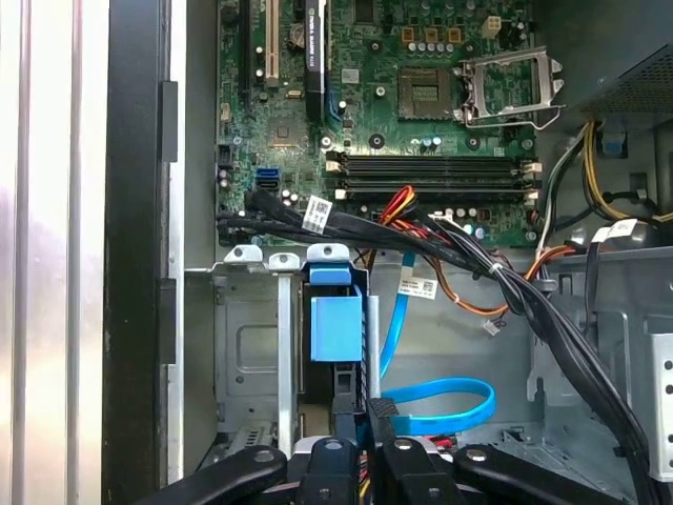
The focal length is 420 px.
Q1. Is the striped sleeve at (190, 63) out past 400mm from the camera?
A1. No striped sleeve in view, so I can't say.

